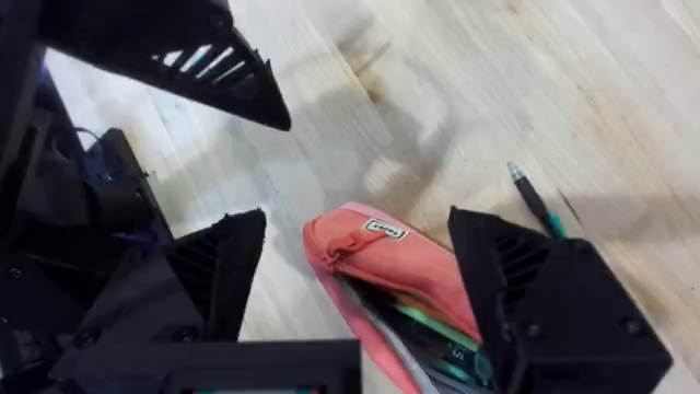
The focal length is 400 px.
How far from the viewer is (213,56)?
0.537 ft

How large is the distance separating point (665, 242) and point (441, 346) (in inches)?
7.55

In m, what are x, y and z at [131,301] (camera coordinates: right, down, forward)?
(-0.082, 0.040, 0.146)

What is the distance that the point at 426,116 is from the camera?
37.4 cm

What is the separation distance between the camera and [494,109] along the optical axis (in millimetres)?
352

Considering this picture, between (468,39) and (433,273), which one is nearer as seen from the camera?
(433,273)

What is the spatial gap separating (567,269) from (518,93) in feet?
0.780

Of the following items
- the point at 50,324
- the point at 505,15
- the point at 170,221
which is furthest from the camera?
the point at 170,221

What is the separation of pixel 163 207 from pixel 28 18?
0.393m

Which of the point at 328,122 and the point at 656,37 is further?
the point at 328,122

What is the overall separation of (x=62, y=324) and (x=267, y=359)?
149mm

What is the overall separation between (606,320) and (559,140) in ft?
0.794

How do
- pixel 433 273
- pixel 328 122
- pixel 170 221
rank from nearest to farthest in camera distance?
pixel 433 273 < pixel 328 122 < pixel 170 221

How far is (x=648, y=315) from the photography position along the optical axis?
1.014 ft

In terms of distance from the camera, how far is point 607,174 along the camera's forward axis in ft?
1.051

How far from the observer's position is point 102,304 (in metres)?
0.147

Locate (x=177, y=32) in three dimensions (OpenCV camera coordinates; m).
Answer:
(-0.067, -0.060, 0.151)

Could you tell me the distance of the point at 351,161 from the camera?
401mm

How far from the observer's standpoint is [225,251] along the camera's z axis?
0.574ft

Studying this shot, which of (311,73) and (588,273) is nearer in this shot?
(588,273)

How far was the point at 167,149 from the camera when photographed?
0.488 metres

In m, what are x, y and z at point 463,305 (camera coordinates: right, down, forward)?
(0.078, 0.083, 0.290)

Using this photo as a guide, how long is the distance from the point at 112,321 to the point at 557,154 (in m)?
0.328
